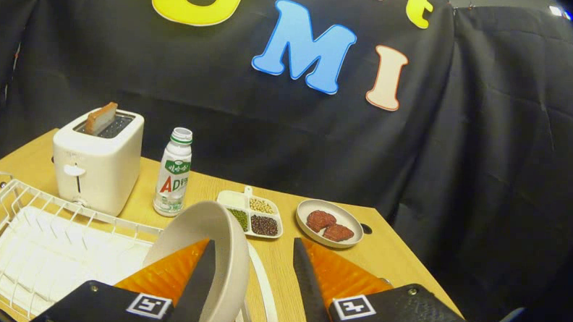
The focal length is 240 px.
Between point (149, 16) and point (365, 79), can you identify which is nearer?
point (149, 16)

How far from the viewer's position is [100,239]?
0.770 feet

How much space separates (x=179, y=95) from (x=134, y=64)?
0.190 m

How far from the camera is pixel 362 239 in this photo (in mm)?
564

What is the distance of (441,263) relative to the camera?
0.787 meters

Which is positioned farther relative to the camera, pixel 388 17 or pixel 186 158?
pixel 388 17

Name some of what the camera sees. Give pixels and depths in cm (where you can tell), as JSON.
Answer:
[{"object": "small white divided dish", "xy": [249, 214], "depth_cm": 47.6}, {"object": "pale plate", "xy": [223, 256]}, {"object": "white toaster", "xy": [98, 163], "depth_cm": 25.2}, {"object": "shallow oval dish", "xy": [329, 223], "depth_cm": 55.3}, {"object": "white wire dish rack", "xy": [31, 242]}, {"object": "light wooden table", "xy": [371, 256], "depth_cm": 49.9}]

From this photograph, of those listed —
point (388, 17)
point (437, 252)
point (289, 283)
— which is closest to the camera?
point (289, 283)

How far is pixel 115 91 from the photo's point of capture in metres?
0.561

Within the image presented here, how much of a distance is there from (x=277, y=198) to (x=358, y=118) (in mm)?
489

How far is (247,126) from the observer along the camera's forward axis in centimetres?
74.8

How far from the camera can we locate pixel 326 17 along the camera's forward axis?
26.67 inches

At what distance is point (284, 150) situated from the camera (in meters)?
0.819

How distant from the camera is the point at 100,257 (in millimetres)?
210

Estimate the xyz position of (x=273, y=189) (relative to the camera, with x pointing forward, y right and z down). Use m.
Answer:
(0.865, -0.045, 0.119)

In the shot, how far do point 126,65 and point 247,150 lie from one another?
51.1 cm

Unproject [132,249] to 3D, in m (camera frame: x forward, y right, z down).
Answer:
(0.253, -0.205, 0.143)

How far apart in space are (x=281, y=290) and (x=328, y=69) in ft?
2.471
